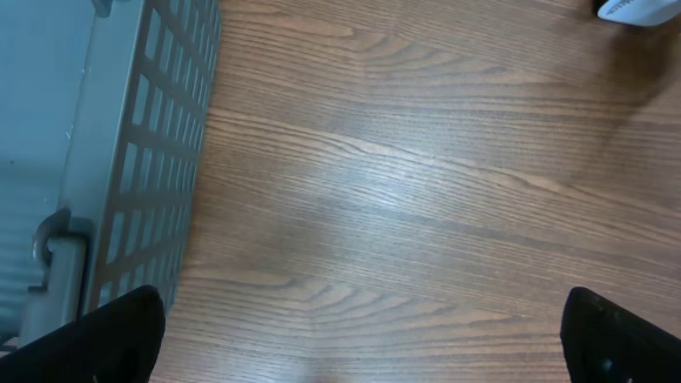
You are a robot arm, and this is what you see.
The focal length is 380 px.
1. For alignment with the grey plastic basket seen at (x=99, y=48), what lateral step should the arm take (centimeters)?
left by 11.7
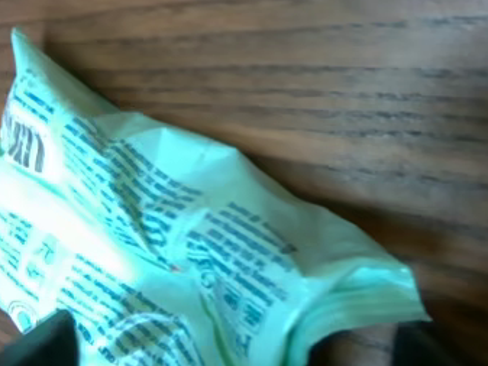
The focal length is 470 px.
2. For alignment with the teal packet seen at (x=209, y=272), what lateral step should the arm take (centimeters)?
left by 0.5
